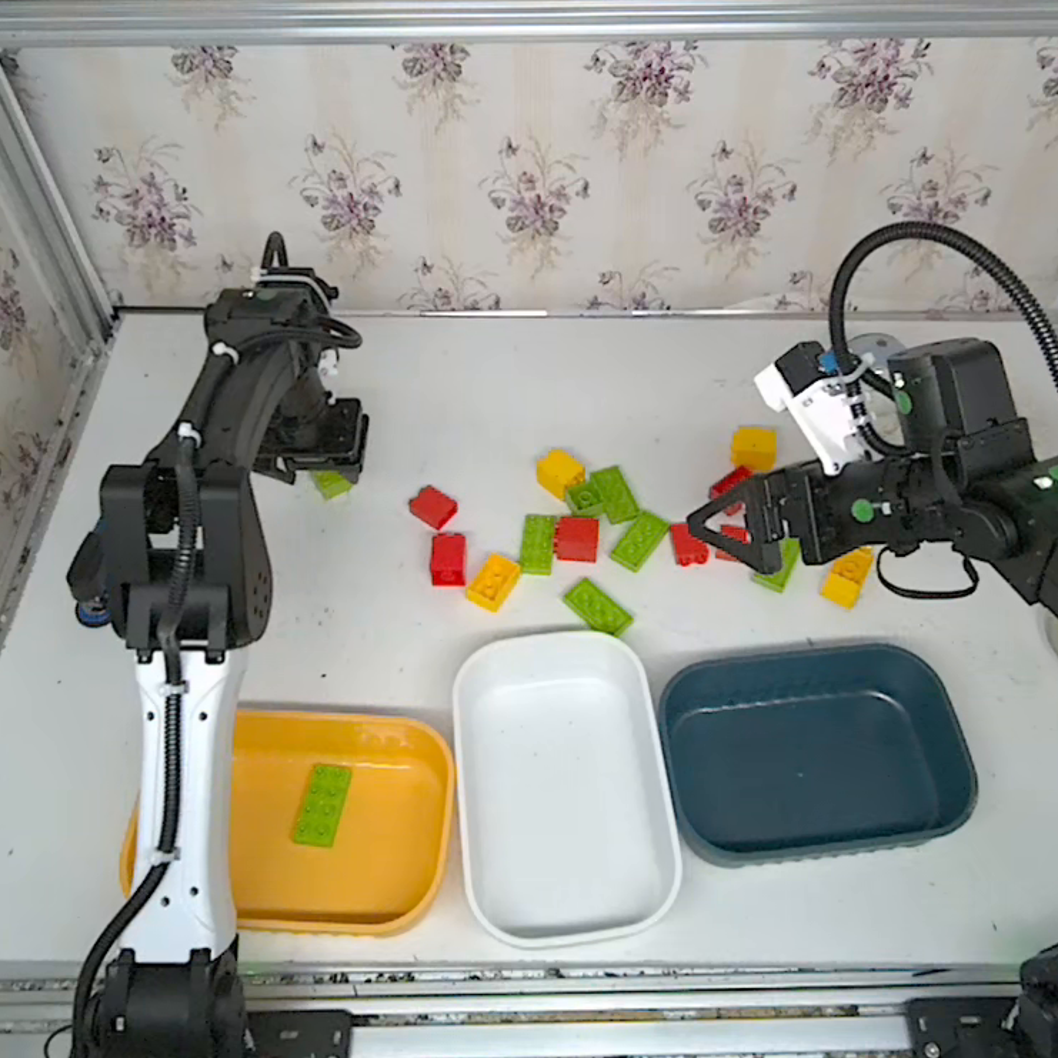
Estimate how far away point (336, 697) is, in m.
0.953
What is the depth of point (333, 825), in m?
0.847
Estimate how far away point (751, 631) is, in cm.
97.7
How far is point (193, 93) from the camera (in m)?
1.098
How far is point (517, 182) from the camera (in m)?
1.168
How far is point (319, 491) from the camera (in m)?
1.064
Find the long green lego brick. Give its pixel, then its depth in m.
(326, 787), 0.867 m
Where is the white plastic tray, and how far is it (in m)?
(568, 824), 0.856 m
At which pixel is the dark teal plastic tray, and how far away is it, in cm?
(797, 751), 91.6 cm
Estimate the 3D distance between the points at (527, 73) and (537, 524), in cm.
46.9
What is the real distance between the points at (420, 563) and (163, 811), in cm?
39.0
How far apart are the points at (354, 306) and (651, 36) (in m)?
0.462
